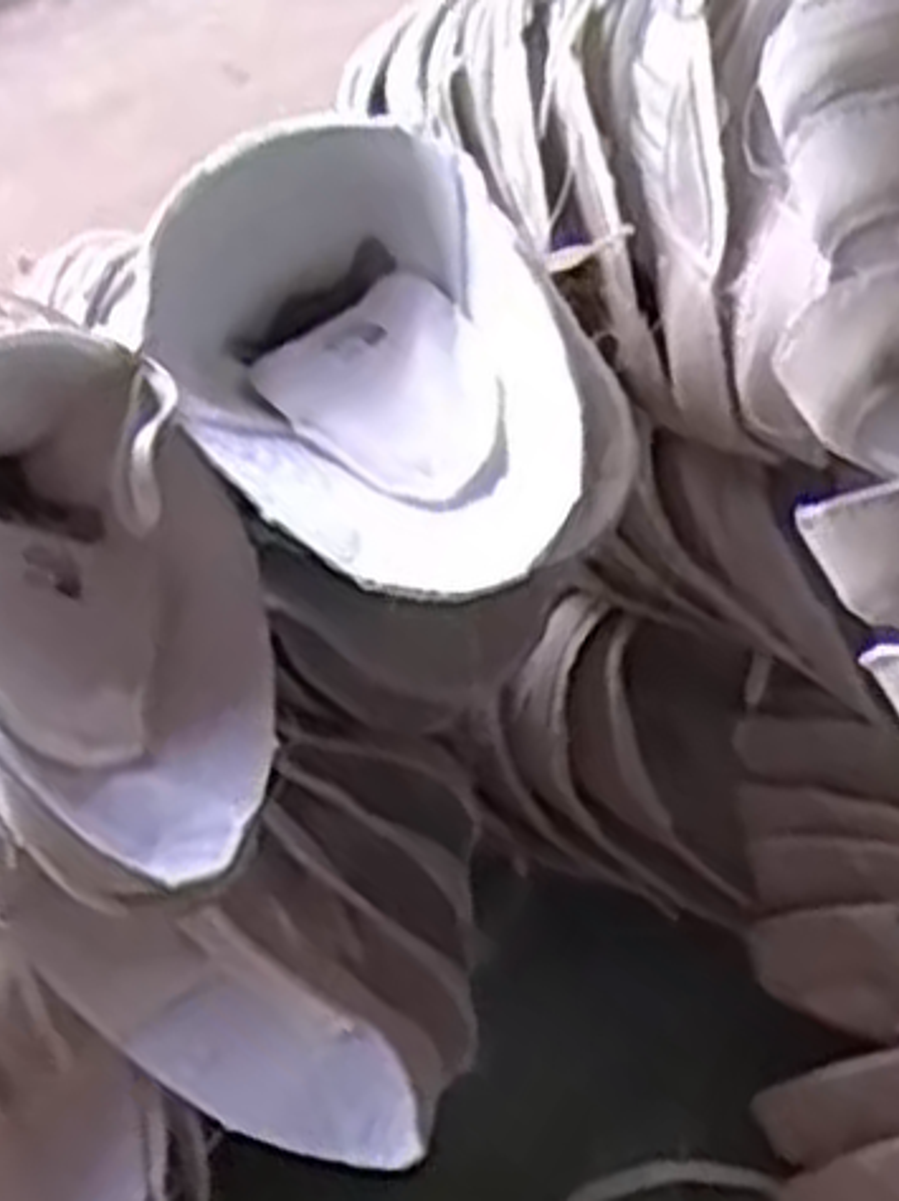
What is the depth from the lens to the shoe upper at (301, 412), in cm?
68.8
